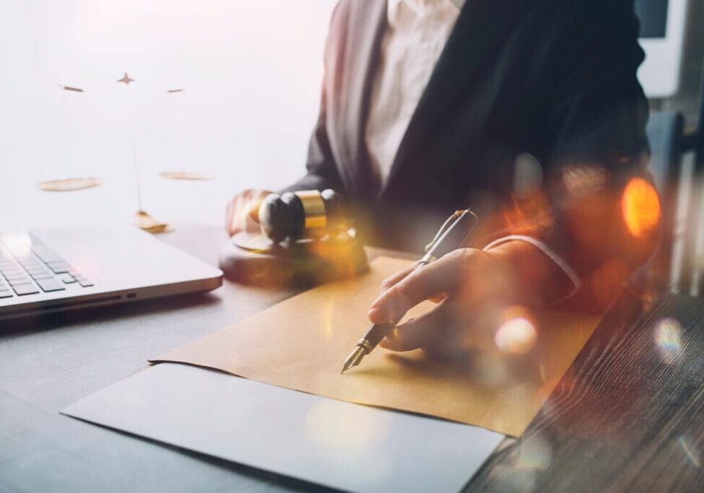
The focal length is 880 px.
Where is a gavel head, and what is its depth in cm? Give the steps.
Location: (301, 214)
Endpoints: (259, 219), (344, 211)
Apparent size = √((344 − 259)² + (219 − 211)²) = 85 px
Actual size ≈ 7.6 cm
Depth = focal length × actual size / apparent size = 880 × 7.6 / 85 = 78.7 cm
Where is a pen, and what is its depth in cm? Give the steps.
Location: (433, 252)
Endpoints: (343, 372), (472, 210)
Apparent size = √((472 − 343)² + (372 − 210)²) = 207 px
Actual size ≈ 15.1 cm
Depth = focal length × actual size / apparent size = 880 × 15.1 / 207 = 64.2 cm
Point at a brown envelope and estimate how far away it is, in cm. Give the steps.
Location: (383, 372)
Endpoints: (156, 358), (563, 372)
Apparent size = √((563 − 156)² + (372 − 358)²) = 407 px
Actual size ≈ 26.4 cm
Depth = focal length × actual size / apparent size = 880 × 26.4 / 407 = 57.1 cm
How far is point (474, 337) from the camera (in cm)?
60.8
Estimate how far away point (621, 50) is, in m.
0.827
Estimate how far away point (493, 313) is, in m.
0.637
